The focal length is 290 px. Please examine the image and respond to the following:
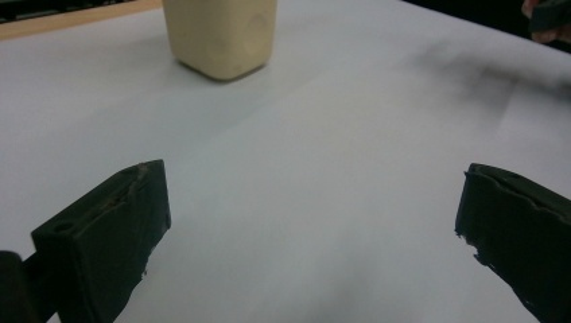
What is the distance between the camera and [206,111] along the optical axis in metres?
0.242

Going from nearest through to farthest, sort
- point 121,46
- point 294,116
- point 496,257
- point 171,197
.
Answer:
point 496,257 → point 171,197 → point 294,116 → point 121,46

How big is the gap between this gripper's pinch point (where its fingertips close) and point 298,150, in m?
0.110

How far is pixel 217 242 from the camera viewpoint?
16.0 centimetres

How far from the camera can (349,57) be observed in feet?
1.157

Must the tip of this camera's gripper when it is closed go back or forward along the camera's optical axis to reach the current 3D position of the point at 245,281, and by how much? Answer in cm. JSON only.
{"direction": "forward", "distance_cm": 3.4}

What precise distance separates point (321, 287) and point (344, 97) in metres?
0.189

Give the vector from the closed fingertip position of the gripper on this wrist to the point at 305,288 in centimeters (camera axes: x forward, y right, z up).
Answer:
(3.5, 0.0, -5.7)

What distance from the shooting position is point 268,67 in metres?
0.308

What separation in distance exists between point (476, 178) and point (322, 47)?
1.047 feet

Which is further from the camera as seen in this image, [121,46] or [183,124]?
[121,46]

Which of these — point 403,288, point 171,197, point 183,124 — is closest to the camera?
point 403,288

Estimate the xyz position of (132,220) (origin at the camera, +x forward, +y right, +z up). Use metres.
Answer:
(0.070, -0.037, -0.014)

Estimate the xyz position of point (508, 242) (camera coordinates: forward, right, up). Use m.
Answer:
(0.071, 0.055, -0.020)

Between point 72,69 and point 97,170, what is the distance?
139mm

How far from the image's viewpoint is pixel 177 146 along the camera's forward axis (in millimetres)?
209

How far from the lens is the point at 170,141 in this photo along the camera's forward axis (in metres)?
0.211

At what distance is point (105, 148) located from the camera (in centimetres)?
19.9

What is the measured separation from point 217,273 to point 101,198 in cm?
9.7

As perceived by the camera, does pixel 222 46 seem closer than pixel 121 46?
Yes

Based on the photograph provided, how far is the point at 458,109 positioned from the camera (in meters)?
0.297

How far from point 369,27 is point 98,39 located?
355mm

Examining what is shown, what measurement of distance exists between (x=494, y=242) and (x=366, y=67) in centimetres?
29.5

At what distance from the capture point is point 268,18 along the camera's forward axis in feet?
0.877

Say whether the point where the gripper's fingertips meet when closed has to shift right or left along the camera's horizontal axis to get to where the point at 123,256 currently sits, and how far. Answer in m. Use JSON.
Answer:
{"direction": "left", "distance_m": 0.047}

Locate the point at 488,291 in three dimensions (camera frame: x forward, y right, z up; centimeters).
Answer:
(16.0, 11.2, -7.2)

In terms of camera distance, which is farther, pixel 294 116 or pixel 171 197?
pixel 294 116
